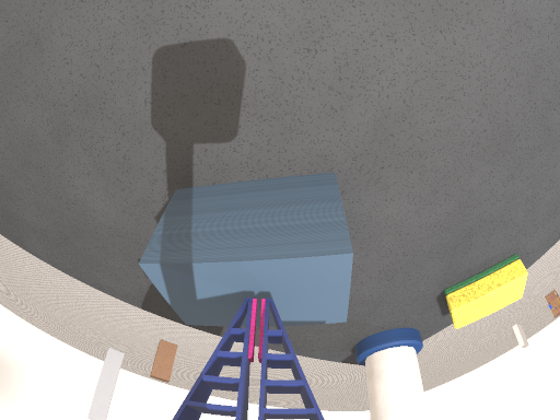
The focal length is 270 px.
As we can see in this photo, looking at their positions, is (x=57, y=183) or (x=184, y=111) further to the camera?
(x=57, y=183)

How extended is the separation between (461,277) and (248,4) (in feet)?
0.91

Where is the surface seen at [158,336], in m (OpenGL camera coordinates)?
(-1.073, -1.111, -2.081)

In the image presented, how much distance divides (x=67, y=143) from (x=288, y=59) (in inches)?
6.10

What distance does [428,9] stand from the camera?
0.308 ft

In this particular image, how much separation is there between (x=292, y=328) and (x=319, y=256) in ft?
0.68

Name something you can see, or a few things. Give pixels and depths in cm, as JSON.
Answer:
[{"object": "sponge", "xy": [487, 291], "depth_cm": 20.2}, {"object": "block", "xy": [254, 251], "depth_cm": 11.8}]

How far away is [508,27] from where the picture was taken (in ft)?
0.29

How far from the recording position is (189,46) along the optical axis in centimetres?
11.3

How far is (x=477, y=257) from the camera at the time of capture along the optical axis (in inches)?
8.05

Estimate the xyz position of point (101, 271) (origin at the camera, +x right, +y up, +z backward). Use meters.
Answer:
(-0.185, -0.064, -0.238)

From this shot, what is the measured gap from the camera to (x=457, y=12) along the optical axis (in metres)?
0.09

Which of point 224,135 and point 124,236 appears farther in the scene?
point 124,236

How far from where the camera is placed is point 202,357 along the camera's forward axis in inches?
91.28

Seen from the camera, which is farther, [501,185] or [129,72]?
[501,185]

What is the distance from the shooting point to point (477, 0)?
8.4 cm

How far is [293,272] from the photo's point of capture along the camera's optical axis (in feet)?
0.39

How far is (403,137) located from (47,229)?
310 mm
